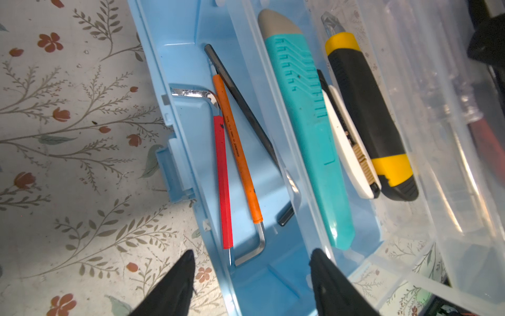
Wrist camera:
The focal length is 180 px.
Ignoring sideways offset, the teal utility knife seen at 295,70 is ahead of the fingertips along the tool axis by 6.7 cm.
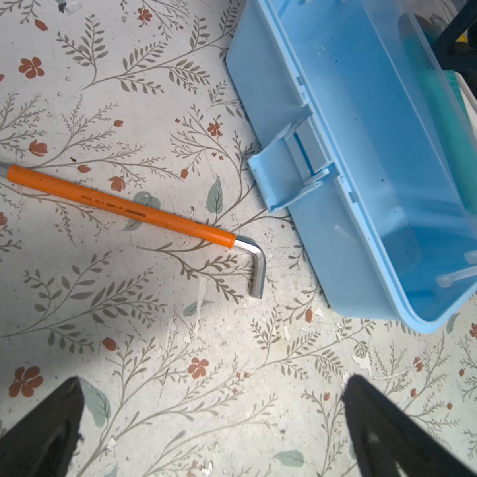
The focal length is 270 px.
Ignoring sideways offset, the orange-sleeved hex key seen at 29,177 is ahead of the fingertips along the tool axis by 11.0 cm.
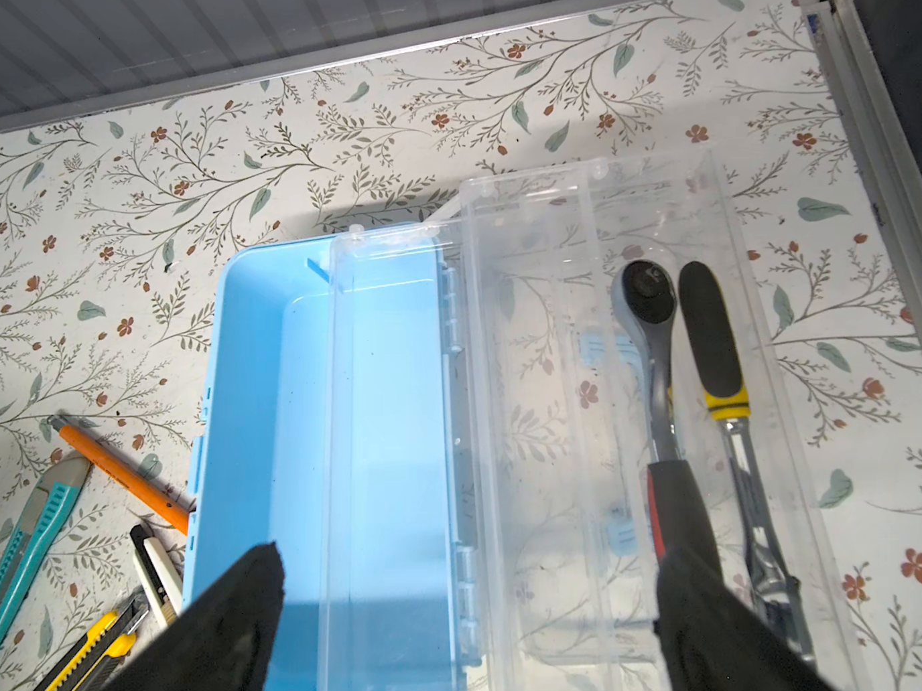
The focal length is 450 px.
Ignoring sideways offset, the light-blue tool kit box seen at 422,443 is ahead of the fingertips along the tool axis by 18.6 cm.
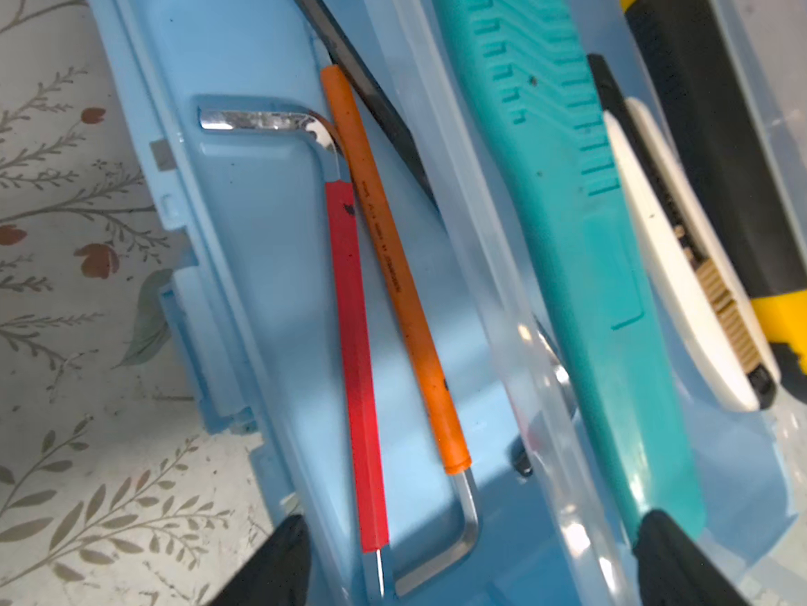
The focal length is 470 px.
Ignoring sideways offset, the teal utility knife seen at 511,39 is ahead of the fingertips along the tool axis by 5.9 cm.
